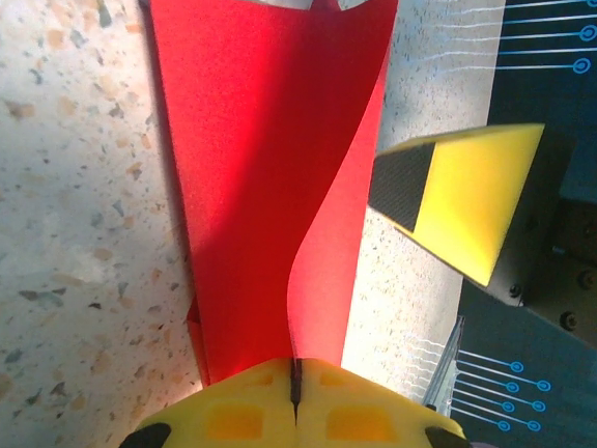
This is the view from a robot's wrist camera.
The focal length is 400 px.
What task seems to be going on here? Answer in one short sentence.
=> A gripper seems to be handling or folding a sheet of red material.
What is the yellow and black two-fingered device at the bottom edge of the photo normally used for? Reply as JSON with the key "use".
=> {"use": "gripping and holding objects"}
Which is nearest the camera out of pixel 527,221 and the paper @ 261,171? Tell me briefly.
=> I'd say the paper @ 261,171.
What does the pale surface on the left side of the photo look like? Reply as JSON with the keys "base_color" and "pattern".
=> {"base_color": "off-white", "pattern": "speckled with brown and grey chips"}
